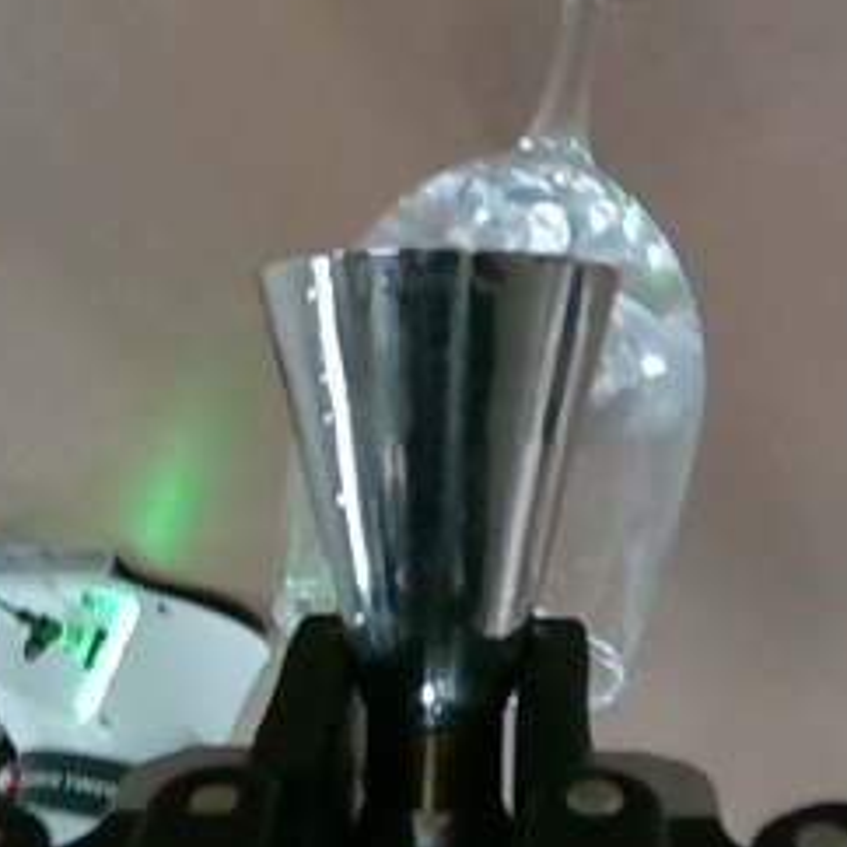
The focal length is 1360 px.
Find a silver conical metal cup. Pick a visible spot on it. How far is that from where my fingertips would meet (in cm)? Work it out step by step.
Where the fingertips would meet: at (436, 748), depth ≈ 16.4 cm
Silver conical metal cup: at (435, 369), depth ≈ 14.0 cm
Ahead = object depth - fingertip depth = 14.0 - 16.4 = -2.4 cm
Right of the fingertips ≈ 0.1 cm
Down from the fingertips ≈ -4.8 cm
Distance = √(ahead² + right² + down²) = √((-2.4)² + 0.1² + (-4.8)²) = 5.4 cm
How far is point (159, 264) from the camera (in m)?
0.547
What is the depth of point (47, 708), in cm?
87.7
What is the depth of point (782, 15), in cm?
37.0
